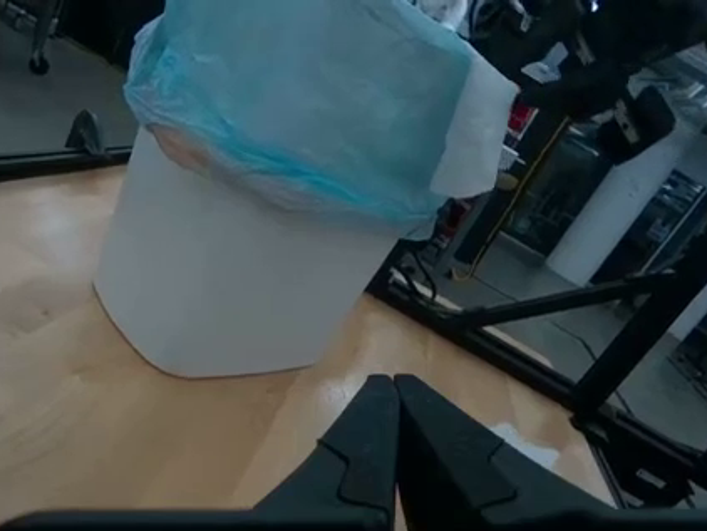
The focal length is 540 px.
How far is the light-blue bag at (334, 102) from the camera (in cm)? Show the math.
Actual size ≈ 20.1 cm
Edges: (133, 60), (448, 126)
Size in pixels = √((448 − 133)² + (126 − 60)²) = 322 px
Distance from the camera = focal length × actual size / size in pixels = 540 × 20.1 / 322 = 33.7 cm
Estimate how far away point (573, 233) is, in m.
5.307
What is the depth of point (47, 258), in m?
0.447
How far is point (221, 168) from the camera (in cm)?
31.4
